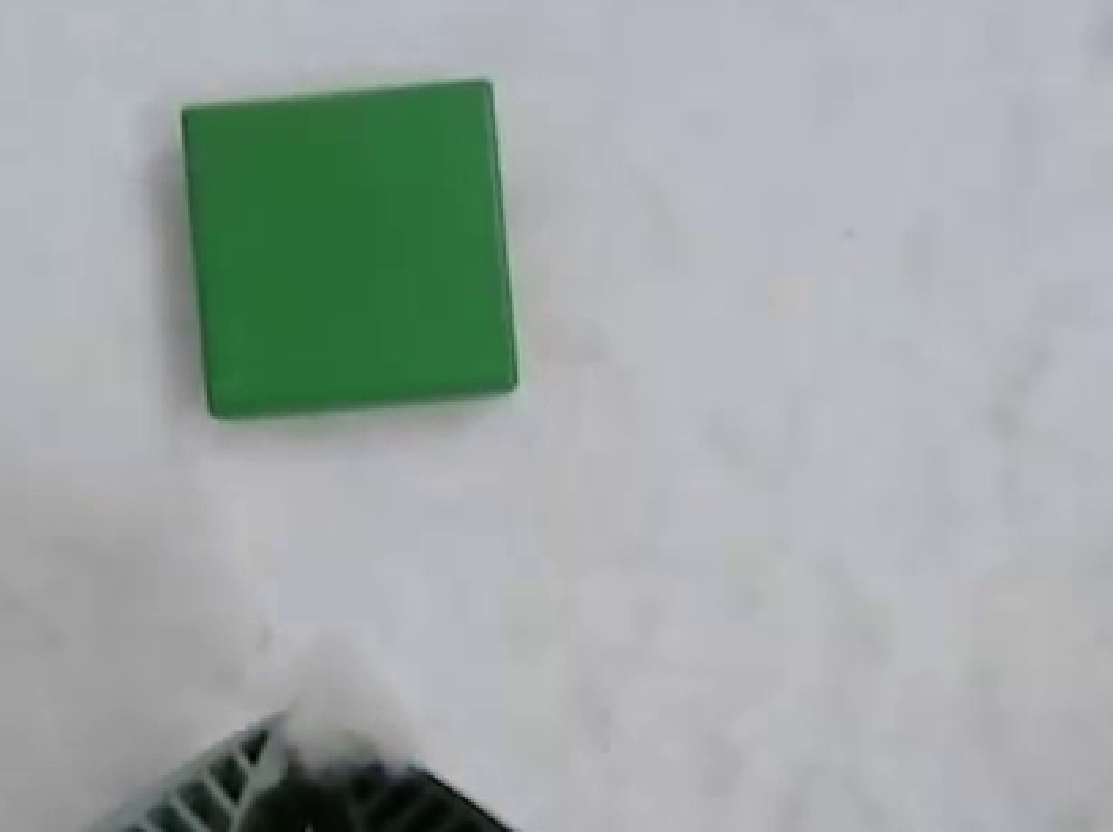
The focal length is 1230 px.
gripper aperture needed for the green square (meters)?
The real width of the green square is roughly 0.034 m.

